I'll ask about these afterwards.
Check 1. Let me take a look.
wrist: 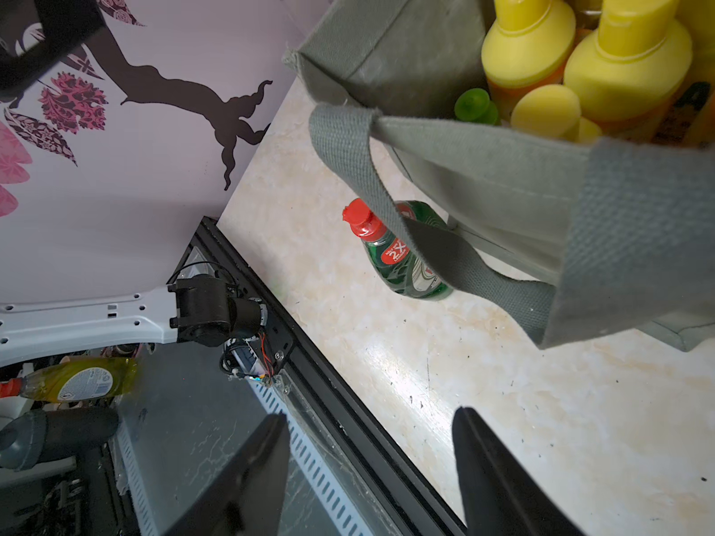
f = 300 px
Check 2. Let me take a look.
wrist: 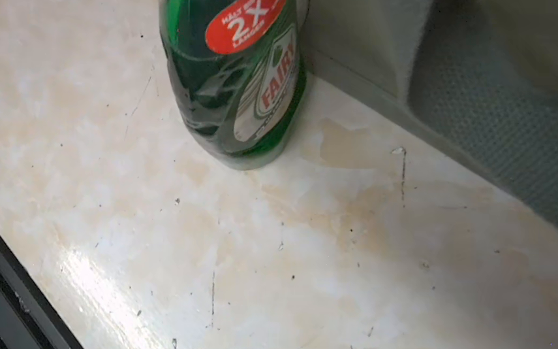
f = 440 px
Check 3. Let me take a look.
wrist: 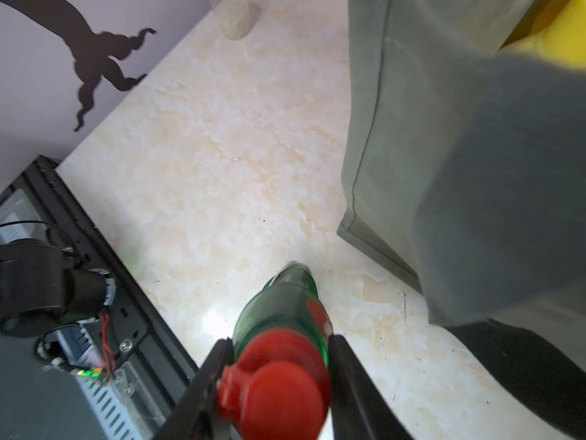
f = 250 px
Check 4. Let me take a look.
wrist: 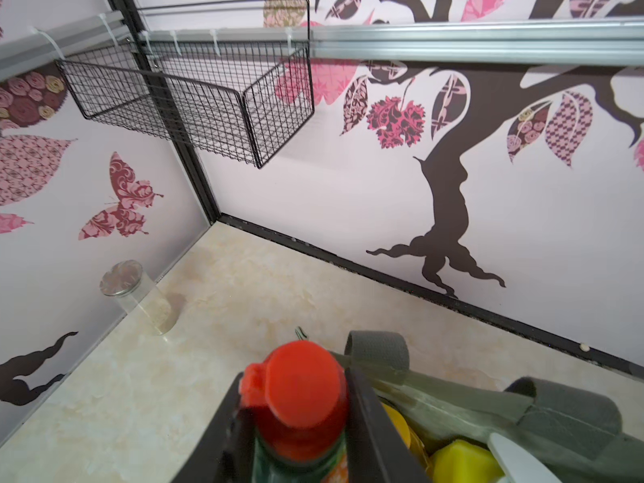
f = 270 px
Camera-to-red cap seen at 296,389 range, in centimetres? 7.4
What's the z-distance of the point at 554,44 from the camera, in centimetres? 26.8
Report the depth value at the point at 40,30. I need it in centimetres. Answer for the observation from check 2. 33.8
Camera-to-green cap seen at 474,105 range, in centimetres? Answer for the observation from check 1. 19.9
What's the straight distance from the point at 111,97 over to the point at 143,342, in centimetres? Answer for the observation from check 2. 17.3
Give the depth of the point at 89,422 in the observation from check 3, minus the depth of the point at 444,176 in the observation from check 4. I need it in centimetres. -12.0
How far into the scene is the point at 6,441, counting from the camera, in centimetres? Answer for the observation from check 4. 42.5
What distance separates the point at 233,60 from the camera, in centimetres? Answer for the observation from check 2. 17.1
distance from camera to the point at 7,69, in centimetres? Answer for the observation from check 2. 33.3
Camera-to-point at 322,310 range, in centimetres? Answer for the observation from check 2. 29.4
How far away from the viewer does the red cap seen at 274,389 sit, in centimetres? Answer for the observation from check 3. 6.3
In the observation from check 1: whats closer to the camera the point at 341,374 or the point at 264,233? point at 341,374
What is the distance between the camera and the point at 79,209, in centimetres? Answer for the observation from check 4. 47.4
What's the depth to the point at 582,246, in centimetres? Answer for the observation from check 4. 42.1
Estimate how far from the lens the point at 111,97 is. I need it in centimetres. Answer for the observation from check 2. 32.4
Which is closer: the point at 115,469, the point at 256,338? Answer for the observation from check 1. point at 256,338
